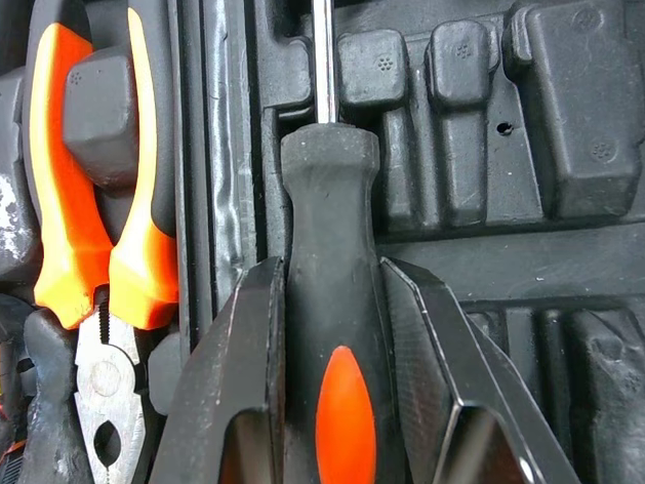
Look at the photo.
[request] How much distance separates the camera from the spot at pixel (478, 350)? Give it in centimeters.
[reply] 6.3 cm
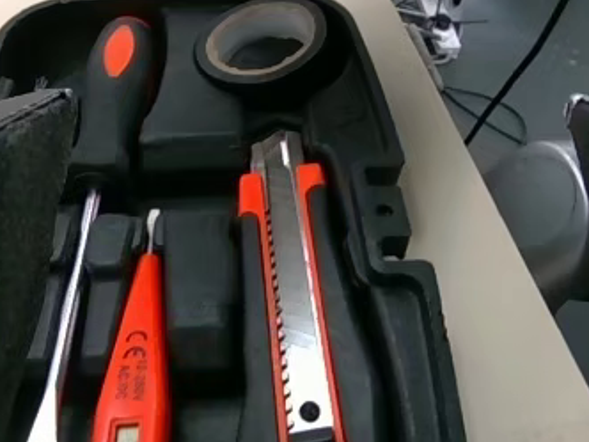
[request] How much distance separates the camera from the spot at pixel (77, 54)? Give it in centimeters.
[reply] 29.2 cm
